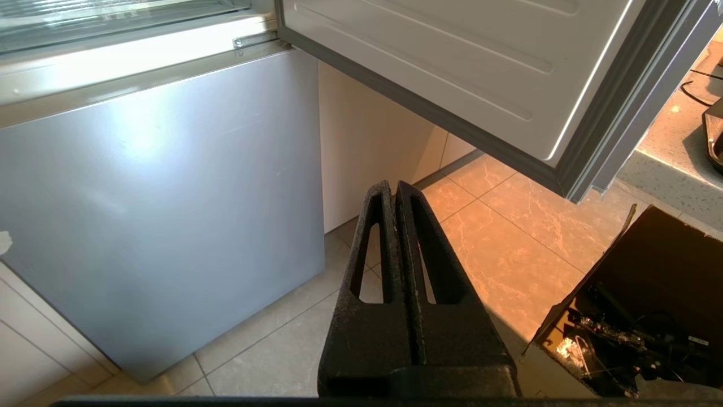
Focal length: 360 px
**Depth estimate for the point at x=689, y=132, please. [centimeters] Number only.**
44.0

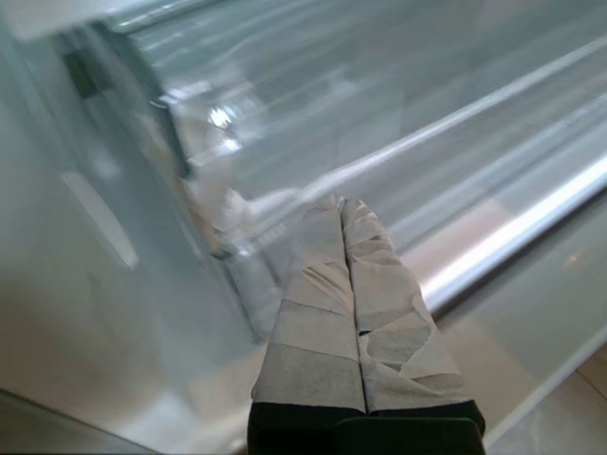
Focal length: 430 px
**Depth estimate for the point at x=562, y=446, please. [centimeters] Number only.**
88.4

